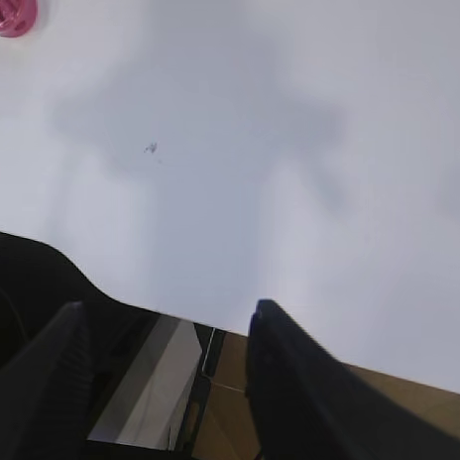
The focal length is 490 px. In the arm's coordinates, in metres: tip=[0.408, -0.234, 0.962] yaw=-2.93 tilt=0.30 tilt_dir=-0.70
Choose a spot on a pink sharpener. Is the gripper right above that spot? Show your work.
Pink sharpener: at (0, 11)
Where the gripper would land: (213, 201)
Error right in the image ≈ -0.122 m
Error up in the image ≈ 0.107 m
Image right, in the arm's axes = (cos(yaw), sin(yaw)) = (cos(-2.93), sin(-2.93)) = (-0.978, -0.210)
Image up, in the arm's axes = (-sin(yaw), cos(yaw)) = (0.210, -0.978)
Move = error right × image right + error up × image up = -0.122 × (-0.978, -0.210) + 0.107 × (0.210, -0.978) = (0.142, -0.079) m
Target = tip + move = (0.408, -0.234) + (0.142, -0.079) = (0.550, -0.313) m
Distance to move = √(0.142² + (-0.079)²) = 0.162 m
Lined up (within 0.02 m)? 0.162 ≥ 0.02, so no
